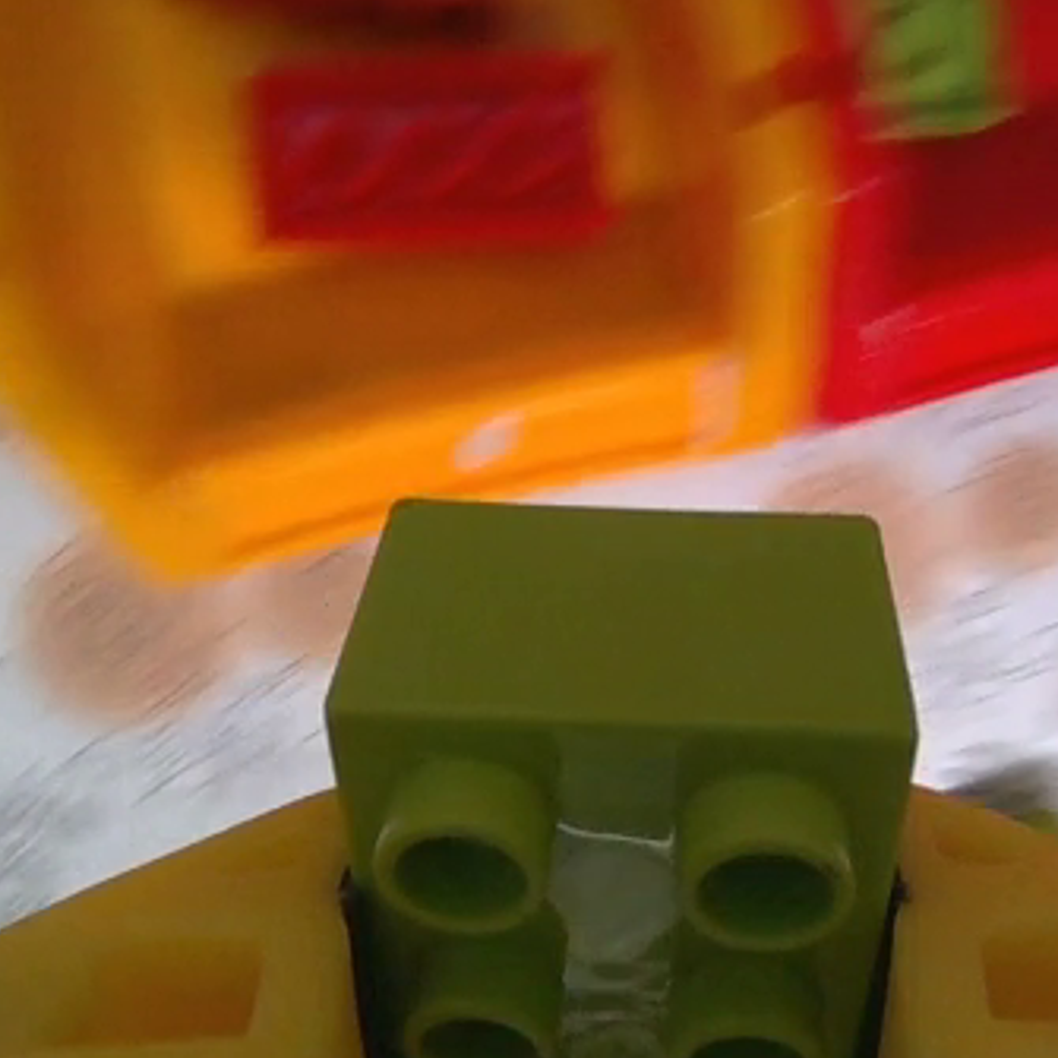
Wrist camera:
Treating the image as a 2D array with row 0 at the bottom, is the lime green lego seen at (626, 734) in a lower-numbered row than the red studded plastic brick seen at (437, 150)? yes
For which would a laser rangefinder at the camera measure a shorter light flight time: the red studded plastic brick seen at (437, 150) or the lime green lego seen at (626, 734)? the lime green lego
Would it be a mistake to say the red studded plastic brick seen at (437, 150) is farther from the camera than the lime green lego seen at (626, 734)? no
